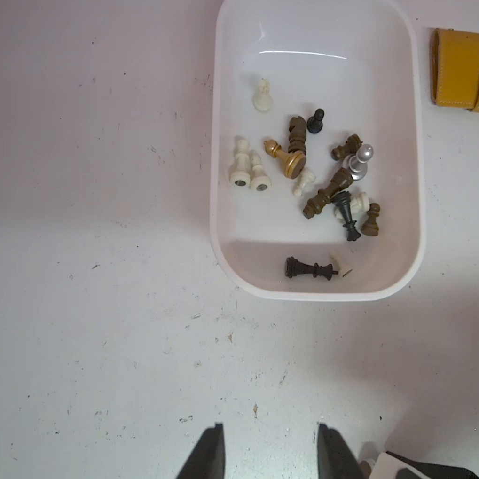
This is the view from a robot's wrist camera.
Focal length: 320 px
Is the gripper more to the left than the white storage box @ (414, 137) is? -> Yes
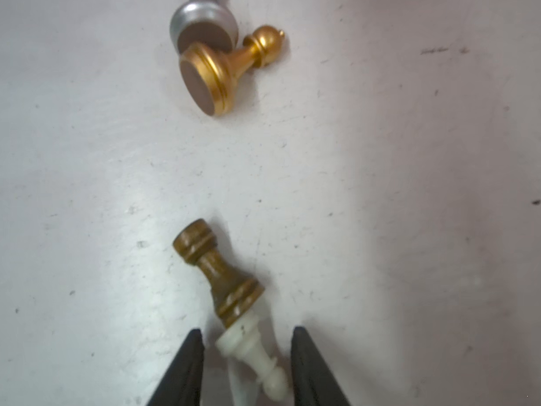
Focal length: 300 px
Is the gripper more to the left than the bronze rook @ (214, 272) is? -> No
